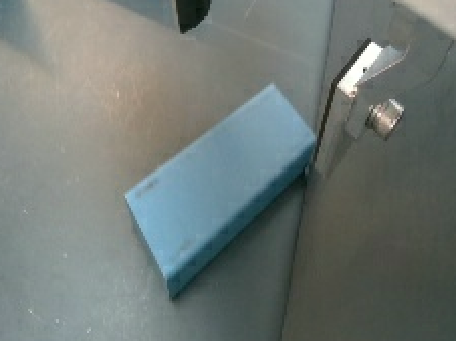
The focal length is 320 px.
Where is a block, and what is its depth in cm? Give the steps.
Location: (192, 206)
Opposite edges: (147, 246), (303, 125)
Apparent span = √((303 - 147)² + (246 - 125)²) = 197 px
Actual span ≈ 9.8 cm
Depth = focal length · actual span / apparent span = 320 · 9.8 / 197 = 15.9 cm
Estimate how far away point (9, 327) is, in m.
0.146
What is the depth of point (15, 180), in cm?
17.7
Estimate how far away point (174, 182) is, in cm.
15.9
